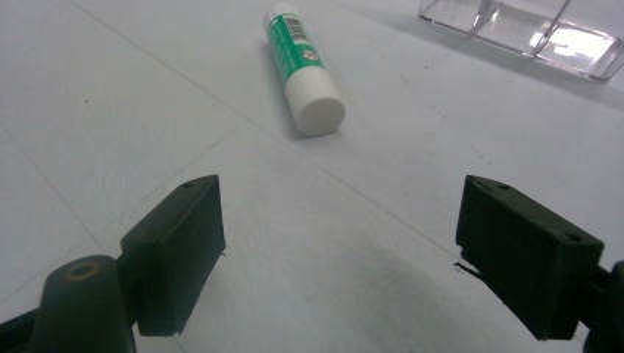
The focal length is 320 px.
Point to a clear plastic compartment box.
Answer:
(527, 30)

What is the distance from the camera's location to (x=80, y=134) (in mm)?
175

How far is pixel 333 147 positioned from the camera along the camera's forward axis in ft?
0.545

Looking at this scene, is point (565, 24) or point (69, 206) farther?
point (565, 24)

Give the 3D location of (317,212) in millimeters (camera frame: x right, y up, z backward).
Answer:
(3, -16, -145)

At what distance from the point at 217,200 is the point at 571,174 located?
16.7 cm

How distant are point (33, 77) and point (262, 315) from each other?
21.6 centimetres

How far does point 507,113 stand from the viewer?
7.05 inches

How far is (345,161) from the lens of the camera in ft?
0.528

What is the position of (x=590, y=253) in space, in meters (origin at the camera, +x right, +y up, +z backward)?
(0.055, -0.015, -0.062)

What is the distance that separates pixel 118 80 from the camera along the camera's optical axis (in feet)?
0.660

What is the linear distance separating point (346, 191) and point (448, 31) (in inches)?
6.20

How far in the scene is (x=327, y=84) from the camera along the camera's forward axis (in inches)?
6.19

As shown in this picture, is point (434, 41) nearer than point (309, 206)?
No

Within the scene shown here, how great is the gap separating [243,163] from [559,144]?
165 mm

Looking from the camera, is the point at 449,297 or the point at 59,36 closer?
the point at 449,297

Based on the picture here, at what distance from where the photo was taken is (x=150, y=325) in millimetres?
67

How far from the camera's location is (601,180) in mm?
154
